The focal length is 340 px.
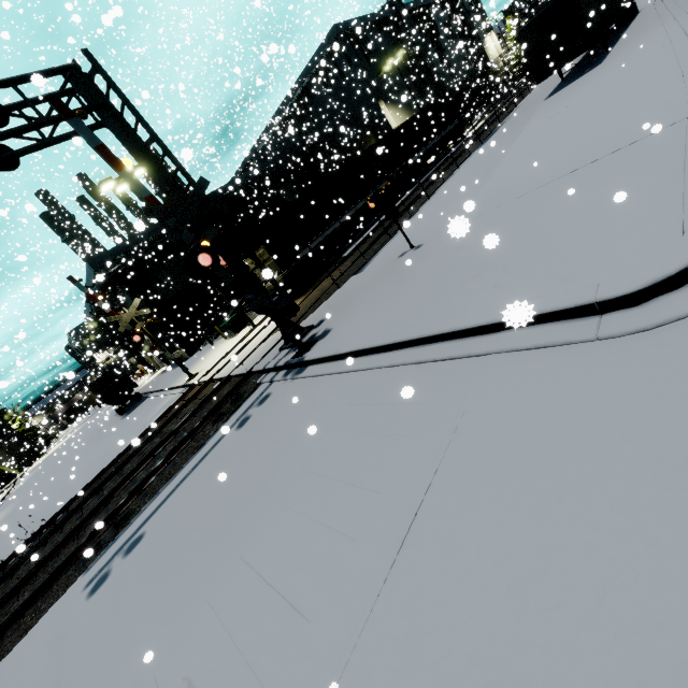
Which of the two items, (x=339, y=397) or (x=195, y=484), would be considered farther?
(x=195, y=484)

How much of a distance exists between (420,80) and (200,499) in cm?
5139

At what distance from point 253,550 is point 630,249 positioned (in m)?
6.20

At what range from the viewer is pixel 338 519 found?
4113mm

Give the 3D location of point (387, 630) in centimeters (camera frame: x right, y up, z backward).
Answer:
(36, -234, -281)

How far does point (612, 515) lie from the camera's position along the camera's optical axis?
246 centimetres

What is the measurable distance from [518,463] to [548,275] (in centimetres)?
300

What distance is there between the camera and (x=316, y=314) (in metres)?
12.4

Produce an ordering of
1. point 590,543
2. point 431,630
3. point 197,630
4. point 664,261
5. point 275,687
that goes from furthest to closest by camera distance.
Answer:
point 197,630
point 664,261
point 275,687
point 431,630
point 590,543

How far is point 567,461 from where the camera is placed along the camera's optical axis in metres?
2.97

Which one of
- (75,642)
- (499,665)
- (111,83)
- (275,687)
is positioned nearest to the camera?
(499,665)

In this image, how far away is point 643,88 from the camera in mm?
9234

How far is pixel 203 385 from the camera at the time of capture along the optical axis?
15.0 m

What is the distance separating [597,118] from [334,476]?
12028mm

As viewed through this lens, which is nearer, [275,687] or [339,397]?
[275,687]

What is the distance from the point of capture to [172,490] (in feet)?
27.3

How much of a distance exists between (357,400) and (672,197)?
5313 millimetres

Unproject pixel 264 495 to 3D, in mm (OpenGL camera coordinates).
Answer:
(-1281, -2449, -5578)

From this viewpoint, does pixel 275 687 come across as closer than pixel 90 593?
Yes

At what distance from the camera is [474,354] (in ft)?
16.2

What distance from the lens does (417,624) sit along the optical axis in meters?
2.70

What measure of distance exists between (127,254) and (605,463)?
3517cm

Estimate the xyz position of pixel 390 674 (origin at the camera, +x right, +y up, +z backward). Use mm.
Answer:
(346, -2447, -2547)
